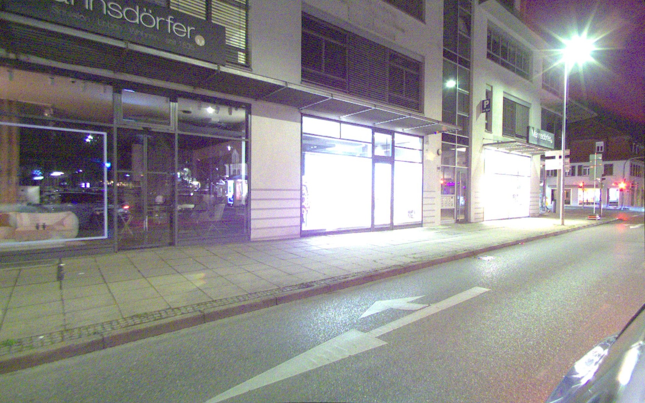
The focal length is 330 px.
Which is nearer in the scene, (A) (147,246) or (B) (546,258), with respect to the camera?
(A) (147,246)

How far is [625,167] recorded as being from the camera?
40.6 metres

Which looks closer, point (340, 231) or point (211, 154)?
point (340, 231)

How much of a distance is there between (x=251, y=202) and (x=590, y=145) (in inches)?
2028

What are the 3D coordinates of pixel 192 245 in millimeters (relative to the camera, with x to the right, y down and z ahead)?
(-2847, 1057, 7573)

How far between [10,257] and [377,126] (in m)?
10.0

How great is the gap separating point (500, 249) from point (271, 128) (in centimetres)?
699

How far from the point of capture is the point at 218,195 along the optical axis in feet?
41.4

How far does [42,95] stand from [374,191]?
31.3 ft

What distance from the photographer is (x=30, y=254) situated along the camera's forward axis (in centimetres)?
600

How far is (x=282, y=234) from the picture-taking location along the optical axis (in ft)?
30.5

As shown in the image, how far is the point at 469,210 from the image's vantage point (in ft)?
52.0

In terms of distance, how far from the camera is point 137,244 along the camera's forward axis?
305 inches

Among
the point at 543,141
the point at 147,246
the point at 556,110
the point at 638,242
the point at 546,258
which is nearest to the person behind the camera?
the point at 147,246

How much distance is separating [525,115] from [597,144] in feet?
109

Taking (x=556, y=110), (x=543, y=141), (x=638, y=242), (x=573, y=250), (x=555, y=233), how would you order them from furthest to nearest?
(x=556, y=110) → (x=543, y=141) → (x=555, y=233) → (x=638, y=242) → (x=573, y=250)

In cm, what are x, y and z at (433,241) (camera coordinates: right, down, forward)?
(328, 120, 949)

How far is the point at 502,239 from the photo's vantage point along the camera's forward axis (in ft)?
33.5

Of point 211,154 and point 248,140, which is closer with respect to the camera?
point 248,140

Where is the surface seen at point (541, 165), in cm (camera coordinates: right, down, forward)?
(1420, -199, 2122)

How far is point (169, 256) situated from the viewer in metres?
6.57

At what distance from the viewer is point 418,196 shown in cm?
1365

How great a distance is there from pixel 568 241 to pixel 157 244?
1201 centimetres
